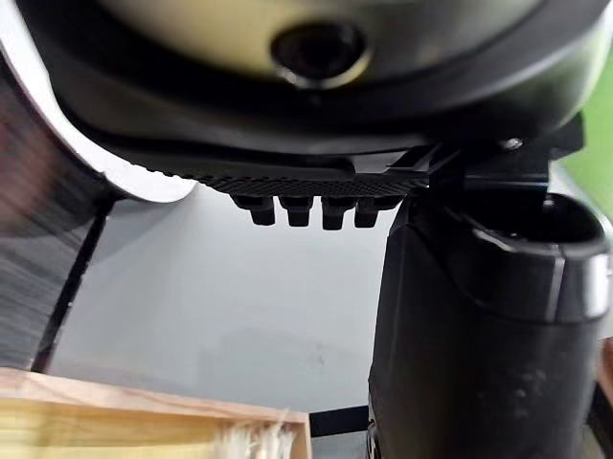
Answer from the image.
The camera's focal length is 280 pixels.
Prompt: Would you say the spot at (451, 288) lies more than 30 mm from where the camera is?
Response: yep

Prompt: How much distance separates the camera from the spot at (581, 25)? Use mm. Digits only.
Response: 34

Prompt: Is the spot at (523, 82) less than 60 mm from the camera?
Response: yep

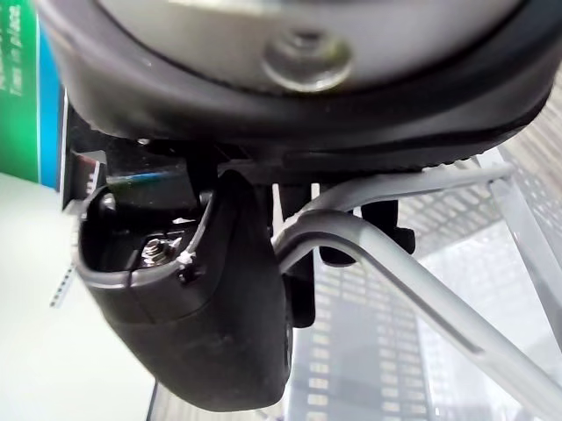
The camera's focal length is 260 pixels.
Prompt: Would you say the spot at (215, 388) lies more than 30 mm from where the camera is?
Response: yep

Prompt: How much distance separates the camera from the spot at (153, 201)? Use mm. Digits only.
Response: 57

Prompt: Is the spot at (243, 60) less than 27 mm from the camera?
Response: nope

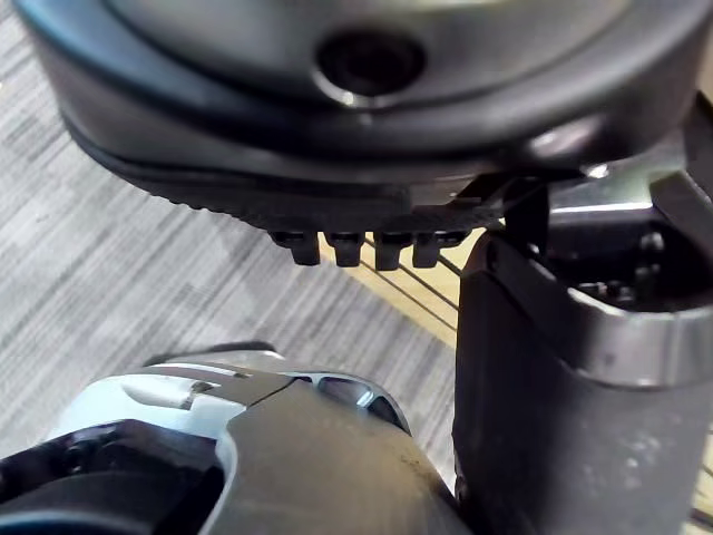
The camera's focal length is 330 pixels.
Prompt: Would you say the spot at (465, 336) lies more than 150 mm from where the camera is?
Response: nope

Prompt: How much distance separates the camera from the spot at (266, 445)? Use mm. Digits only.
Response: 72

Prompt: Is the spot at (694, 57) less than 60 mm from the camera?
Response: yep

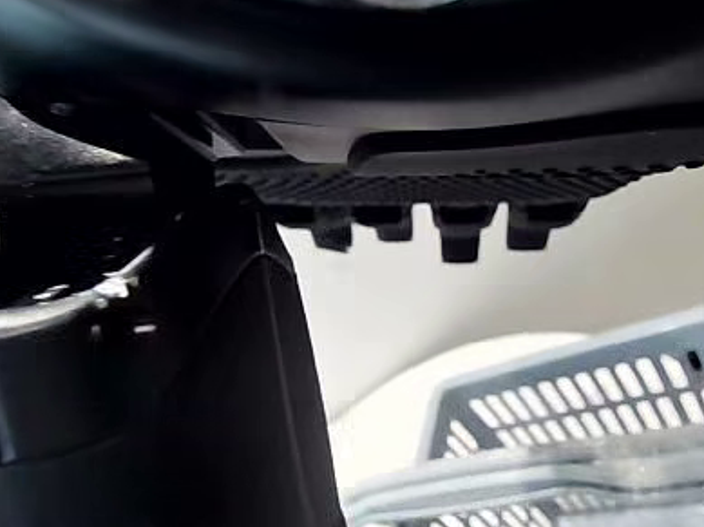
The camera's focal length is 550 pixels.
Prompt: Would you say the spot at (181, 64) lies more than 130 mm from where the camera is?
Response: nope

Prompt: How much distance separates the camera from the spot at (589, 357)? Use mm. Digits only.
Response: 419

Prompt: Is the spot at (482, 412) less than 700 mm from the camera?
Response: yep

